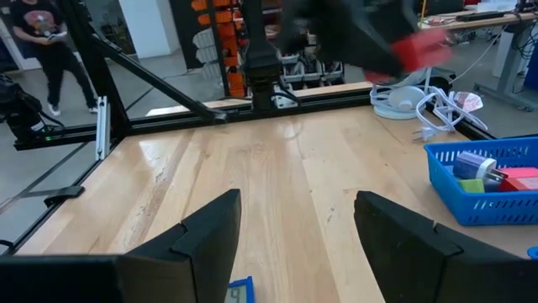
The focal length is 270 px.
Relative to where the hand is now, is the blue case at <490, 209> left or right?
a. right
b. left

a.

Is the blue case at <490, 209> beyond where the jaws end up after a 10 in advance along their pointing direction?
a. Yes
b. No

b.

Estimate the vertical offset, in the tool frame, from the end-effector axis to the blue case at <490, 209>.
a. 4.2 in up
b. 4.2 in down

b.

